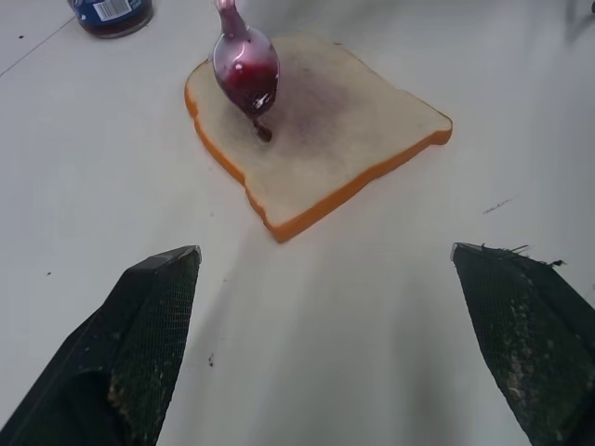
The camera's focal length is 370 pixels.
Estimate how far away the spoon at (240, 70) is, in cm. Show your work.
Real size: about 2.8 cm
Opposite edges: (214, 69), (278, 72)
Size in the image = sqrt((278 - 214)^2 + (72 - 69)^2) = 64 px
Depth = focal length * real size / size in the image = 370 * 2.8 / 64 = 16.2 cm
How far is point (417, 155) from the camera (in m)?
0.19
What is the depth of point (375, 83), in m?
0.21
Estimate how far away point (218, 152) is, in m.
0.20
